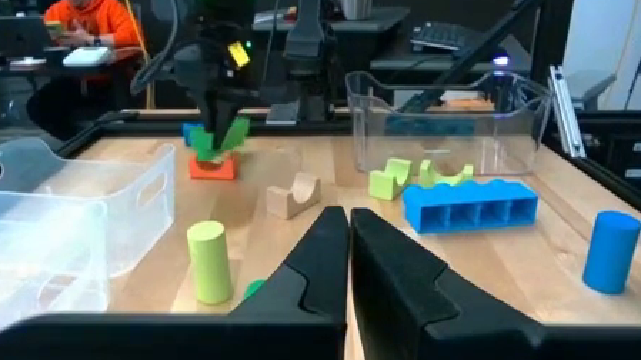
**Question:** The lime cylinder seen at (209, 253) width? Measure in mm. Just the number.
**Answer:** 28

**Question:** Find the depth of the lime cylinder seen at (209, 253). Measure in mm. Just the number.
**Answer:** 356

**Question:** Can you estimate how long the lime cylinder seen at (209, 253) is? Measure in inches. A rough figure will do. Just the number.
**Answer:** 3

